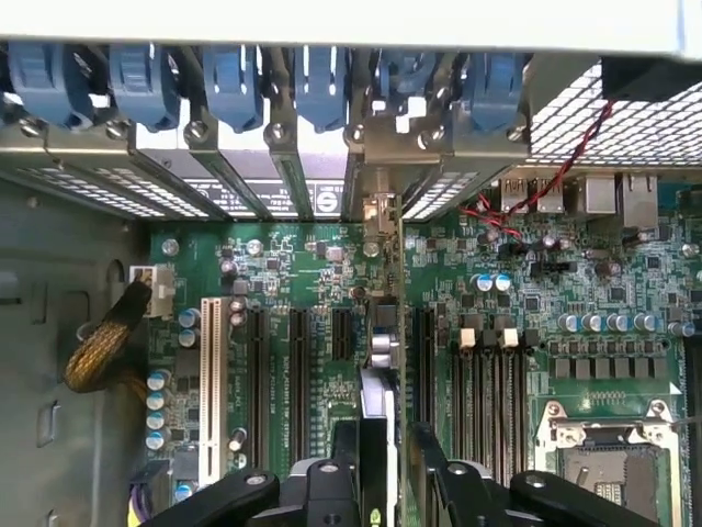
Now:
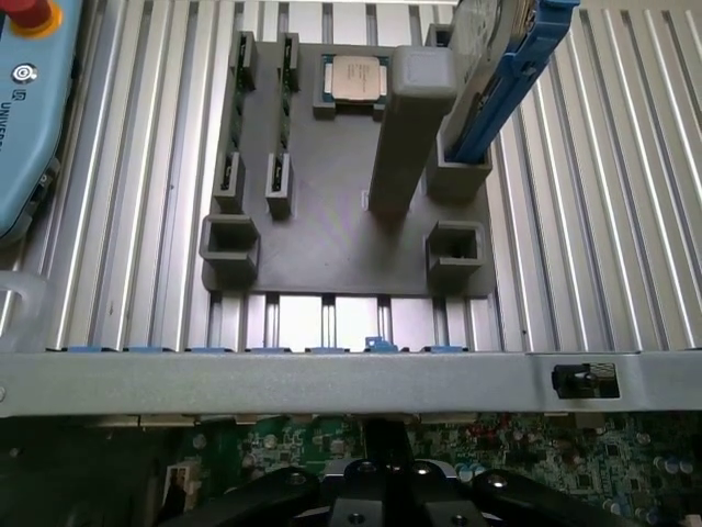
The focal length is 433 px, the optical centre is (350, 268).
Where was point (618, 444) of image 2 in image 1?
[660, 256]
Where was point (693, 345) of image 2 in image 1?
out of view
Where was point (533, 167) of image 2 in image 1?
out of view
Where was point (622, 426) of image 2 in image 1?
[668, 236]
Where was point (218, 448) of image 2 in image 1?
[194, 255]
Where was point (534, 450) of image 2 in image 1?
[564, 261]
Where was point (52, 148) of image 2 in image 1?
out of view
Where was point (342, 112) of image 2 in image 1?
out of view
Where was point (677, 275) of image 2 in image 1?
out of view
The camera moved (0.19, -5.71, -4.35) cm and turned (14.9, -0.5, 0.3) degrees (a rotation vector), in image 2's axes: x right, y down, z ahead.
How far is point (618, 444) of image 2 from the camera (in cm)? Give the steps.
Match in image 1: (660, 256)
Lens distortion: small
Corrected for the turn = (660, 256) rotated by (-14.9, 0.5, -0.3) degrees = (674, 369)
Shift in y = 369 - 444 = -75 px
Pixels from centre = 369 - 268 = 101 px
Depth = (focal length · move down - pixels from centre · move ahead) / shift = (433 · (-5.71) - 101 · (-4.35)) / (-75) = (-2472.43 - (-439.35)) / (-75) = -2033.08 / (-75) = 27.1 cm
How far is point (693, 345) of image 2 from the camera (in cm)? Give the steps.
Match in image 1: out of view, so can't triangulate
Estimated depth ≈ 30.3 cm
